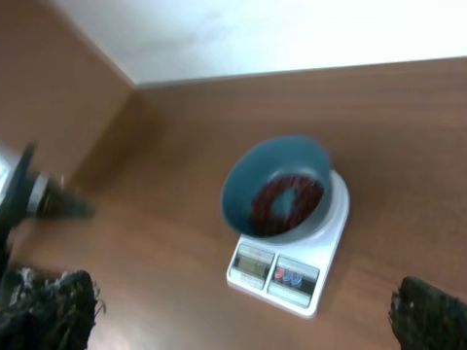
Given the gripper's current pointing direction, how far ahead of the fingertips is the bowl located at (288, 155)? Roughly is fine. 0.39 m in the pointing direction.
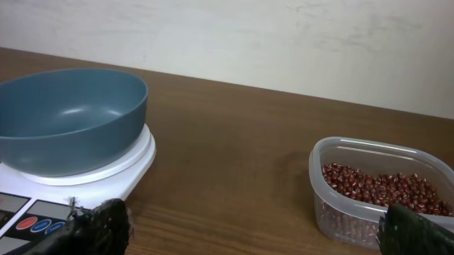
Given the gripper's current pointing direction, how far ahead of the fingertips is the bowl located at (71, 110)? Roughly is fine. 0.26 m in the pointing direction.
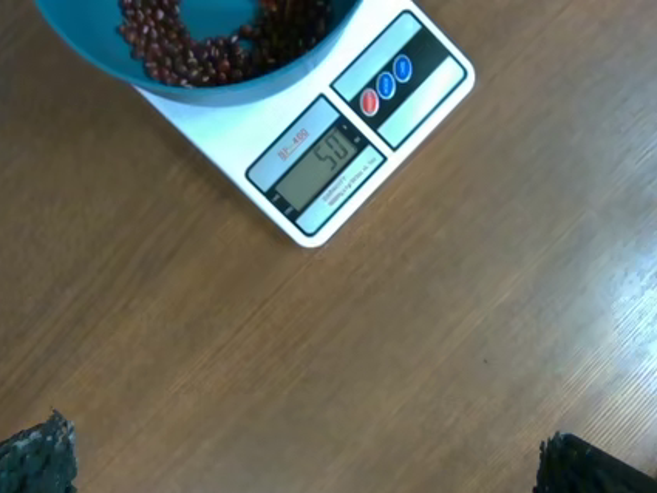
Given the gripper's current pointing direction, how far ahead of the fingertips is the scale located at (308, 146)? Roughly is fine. 0.23 m in the pointing direction.
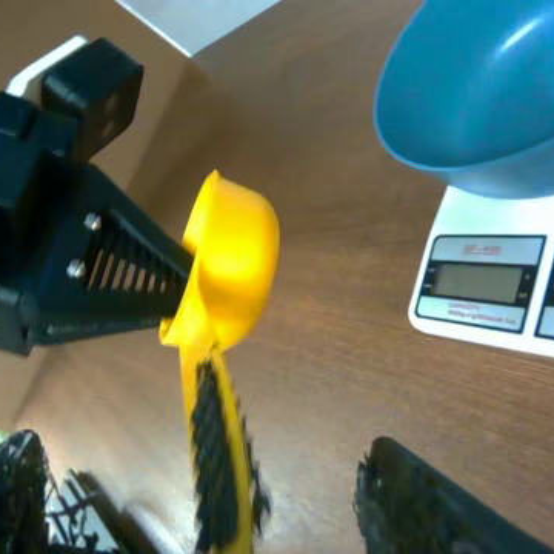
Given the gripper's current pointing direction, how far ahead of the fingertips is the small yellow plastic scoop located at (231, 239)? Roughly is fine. 0.09 m in the pointing direction.
